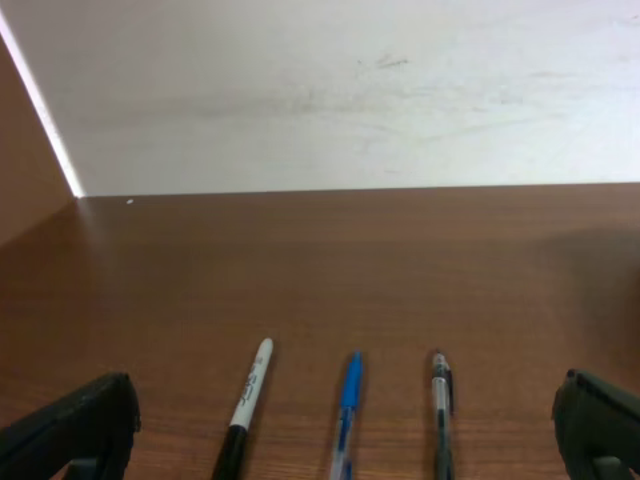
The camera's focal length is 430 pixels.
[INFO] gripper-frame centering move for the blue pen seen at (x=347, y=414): left 4 millimeters and down 159 millimeters
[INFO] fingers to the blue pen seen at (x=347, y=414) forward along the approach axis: 138 millimeters
